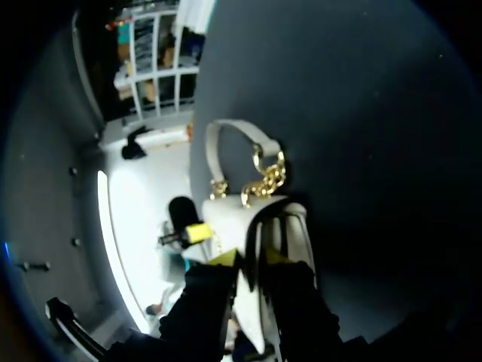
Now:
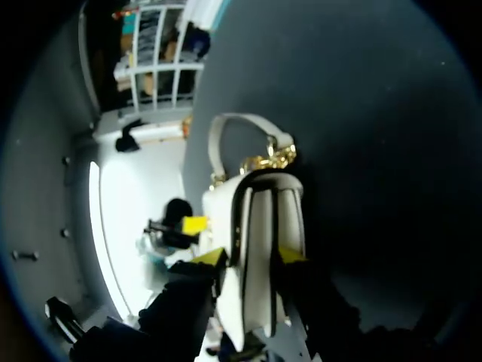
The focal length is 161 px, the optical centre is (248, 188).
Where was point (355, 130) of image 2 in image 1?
[343, 131]
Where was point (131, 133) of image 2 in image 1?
[136, 140]
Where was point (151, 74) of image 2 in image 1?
[151, 81]
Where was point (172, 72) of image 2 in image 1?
[173, 77]
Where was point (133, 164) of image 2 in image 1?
[141, 170]
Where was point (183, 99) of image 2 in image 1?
[186, 104]
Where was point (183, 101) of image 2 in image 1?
[186, 105]
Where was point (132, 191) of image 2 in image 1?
[141, 198]
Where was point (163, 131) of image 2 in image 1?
[168, 136]
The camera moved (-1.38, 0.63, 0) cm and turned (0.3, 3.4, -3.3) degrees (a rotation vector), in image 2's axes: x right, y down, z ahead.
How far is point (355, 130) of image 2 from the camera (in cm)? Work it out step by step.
In image 1: (343, 131)
Lens distortion: too large to triangulate
Depth: about 7.1 cm
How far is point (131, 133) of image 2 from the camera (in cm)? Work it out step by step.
In image 1: (136, 140)
Lens distortion: too large to triangulate
Depth: about 246.1 cm
